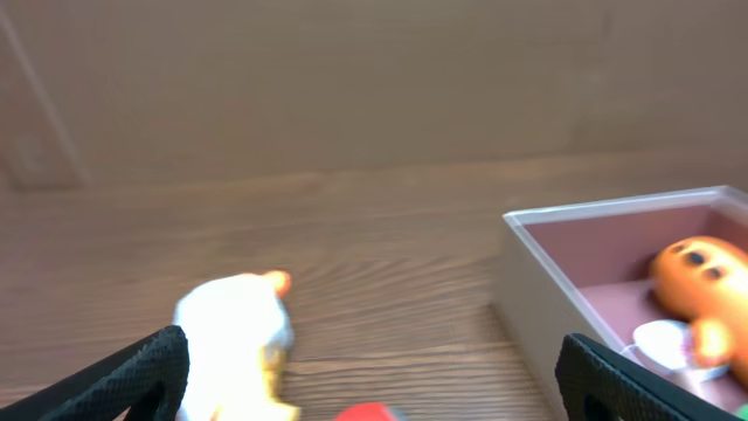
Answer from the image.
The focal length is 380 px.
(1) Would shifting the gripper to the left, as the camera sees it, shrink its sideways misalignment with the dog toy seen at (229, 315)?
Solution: Yes
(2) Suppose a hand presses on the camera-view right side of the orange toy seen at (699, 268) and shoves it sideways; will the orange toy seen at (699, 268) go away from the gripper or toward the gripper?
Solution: Toward the gripper
